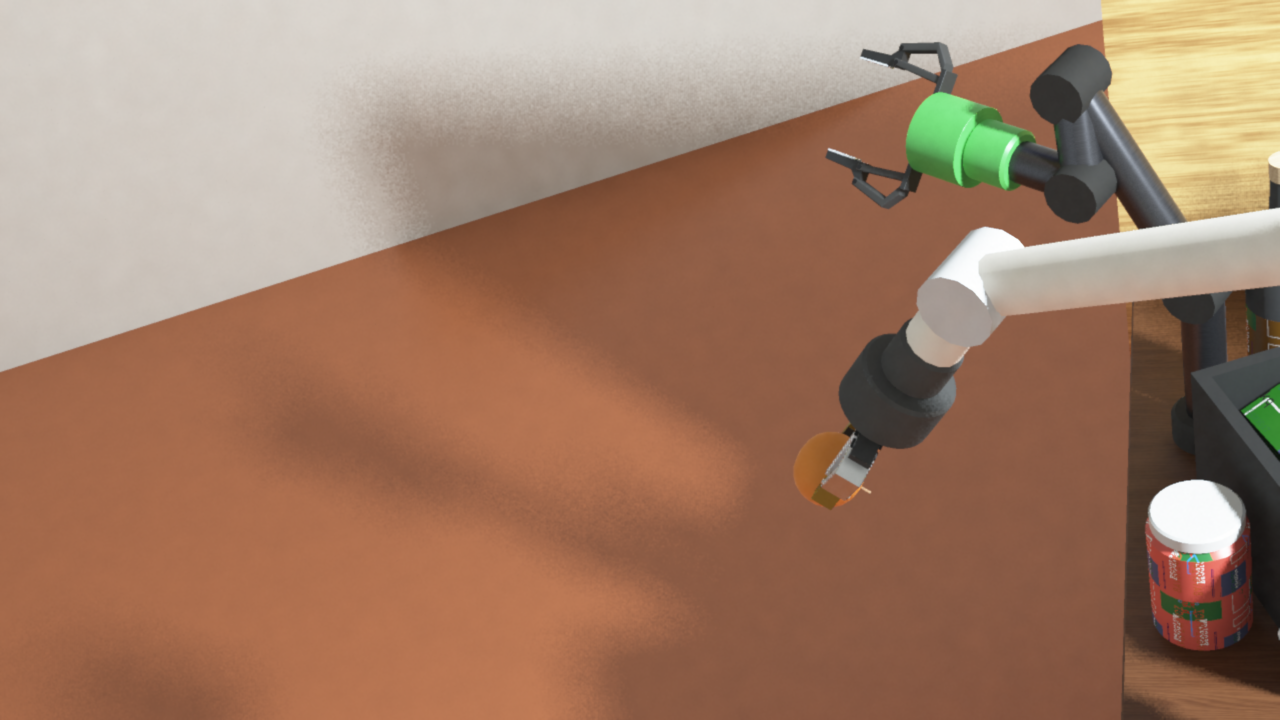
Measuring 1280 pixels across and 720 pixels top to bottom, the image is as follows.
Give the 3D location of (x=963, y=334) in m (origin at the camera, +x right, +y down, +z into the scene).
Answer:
(0.243, -0.019, 1.283)

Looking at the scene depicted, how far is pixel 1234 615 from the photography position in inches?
56.86

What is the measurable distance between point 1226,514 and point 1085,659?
1.125 meters

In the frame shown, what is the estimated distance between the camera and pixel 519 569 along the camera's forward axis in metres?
2.929

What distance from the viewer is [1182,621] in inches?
57.22

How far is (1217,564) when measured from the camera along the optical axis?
4.608 ft

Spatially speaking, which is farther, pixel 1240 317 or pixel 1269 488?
pixel 1240 317

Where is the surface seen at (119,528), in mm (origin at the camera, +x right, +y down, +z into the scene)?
(-1005, 325, 3296)

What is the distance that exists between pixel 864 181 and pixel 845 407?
0.394 meters

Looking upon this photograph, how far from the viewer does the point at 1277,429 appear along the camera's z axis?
1.469 metres

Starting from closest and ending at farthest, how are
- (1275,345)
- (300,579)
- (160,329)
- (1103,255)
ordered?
(1103,255), (1275,345), (300,579), (160,329)

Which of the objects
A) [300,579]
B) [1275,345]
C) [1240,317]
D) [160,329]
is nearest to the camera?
[1275,345]

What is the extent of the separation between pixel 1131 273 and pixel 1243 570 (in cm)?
40.4

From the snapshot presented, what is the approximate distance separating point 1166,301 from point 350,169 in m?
2.523

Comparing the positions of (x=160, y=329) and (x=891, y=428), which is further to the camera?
(x=160, y=329)

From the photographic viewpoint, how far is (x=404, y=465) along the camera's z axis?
324.4cm

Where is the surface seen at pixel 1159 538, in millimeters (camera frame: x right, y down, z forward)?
(433, 149, 1421)

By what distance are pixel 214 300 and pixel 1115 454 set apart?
209.0 cm

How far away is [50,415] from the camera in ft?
12.094

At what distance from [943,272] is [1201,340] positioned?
444 millimetres

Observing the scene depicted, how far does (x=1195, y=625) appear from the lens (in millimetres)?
1449

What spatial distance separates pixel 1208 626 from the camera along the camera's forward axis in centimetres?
144.7
